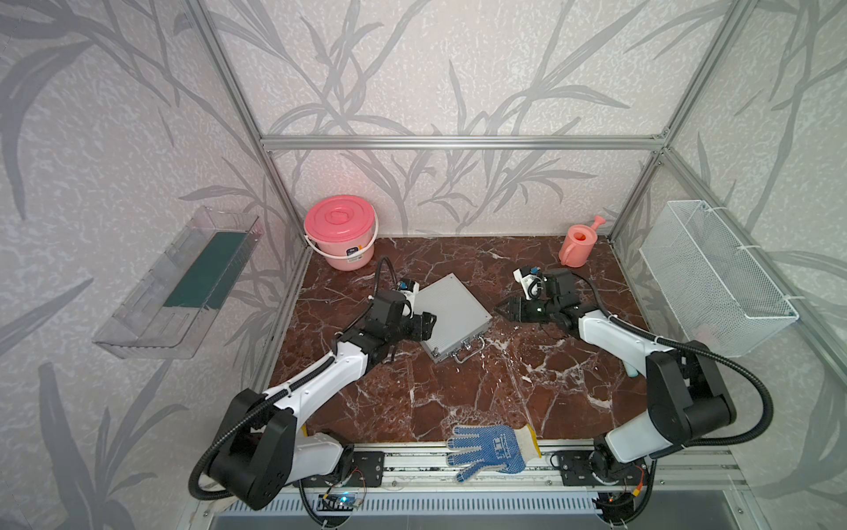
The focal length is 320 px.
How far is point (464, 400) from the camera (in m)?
0.858
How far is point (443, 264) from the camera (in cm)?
115.6
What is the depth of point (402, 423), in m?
0.820
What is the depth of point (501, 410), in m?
0.839
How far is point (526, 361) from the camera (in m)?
0.925
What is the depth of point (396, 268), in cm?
114.2
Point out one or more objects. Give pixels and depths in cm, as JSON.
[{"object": "blue dotted work glove", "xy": [499, 448], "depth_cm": 77.7}]
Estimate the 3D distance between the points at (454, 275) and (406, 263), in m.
0.206
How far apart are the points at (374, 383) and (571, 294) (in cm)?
56.2
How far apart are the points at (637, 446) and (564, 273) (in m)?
0.346
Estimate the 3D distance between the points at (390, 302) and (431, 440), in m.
0.387
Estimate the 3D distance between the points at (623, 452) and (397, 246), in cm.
89.5
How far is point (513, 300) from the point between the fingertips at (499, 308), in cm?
9.2
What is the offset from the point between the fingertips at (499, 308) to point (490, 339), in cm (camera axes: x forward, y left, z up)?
7.2, 1.4, -10.2
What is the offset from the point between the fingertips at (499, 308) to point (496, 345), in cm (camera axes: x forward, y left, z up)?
6.0, -0.2, -11.6
